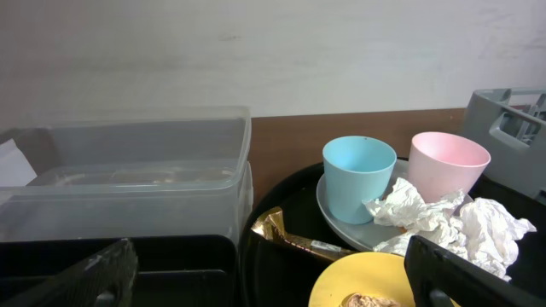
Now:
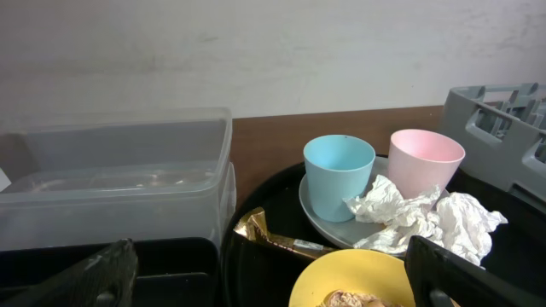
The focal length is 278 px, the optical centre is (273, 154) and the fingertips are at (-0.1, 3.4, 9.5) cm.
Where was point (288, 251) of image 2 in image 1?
[305, 251]
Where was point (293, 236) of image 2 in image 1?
[310, 237]
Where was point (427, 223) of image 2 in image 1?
[450, 228]
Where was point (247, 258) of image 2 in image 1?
[265, 257]
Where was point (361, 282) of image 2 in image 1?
[380, 286]
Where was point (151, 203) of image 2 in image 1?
[170, 199]
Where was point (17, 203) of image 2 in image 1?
[41, 196]
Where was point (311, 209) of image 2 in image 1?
[329, 210]
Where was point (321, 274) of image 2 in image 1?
[339, 276]
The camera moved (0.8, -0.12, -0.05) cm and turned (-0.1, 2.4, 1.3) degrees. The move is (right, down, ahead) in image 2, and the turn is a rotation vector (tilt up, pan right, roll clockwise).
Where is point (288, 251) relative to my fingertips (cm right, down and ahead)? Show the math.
Same point in image 1: (305, 251)
Lens distortion: small
Without the rotation = (305, 251) rotated by (0.1, -2.4, -1.3) degrees = (295, 249)
Parallax in x = 295 − 288 = 7 px, too small to triangulate
Estimated depth ≈ 27.9 cm
Right of the camera = (x − centre x) × depth ÷ focal length = (288 − 273) × 27.9 ÷ 278 = 1.5 cm
Down from the camera = (y − centre y) × depth ÷ focal length = (251 − 154) × 27.9 ÷ 278 = 9.7 cm
Offset = (right, down, depth) − fingertips = (1.5, 9.7, 27.9) − (-0.1, 3.4, 9.5) = (1.6, 6.3, 18.4) cm
Between the fingers? no
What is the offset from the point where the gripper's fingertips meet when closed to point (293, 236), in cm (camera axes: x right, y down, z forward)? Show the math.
Same point in image 1: (310, 237)
Lens distortion: small
Without the rotation = (310, 237) rotated by (0.1, -2.4, -1.3) degrees = (300, 235)
Parallax in x = 300 − 293 = 7 px, too small to triangulate
Estimated depth ≈ 31.9 cm
Right of the camera = (x − centre x) × depth ÷ focal length = (293 − 273) × 31.9 ÷ 278 = 2.3 cm
Down from the camera = (y − centre y) × depth ÷ focal length = (236 − 154) × 31.9 ÷ 278 = 9.4 cm
Offset = (right, down, depth) − fingertips = (2.3, 9.4, 31.9) − (-0.1, 3.4, 9.5) = (2.4, 6.0, 22.4) cm
Between the fingers? no
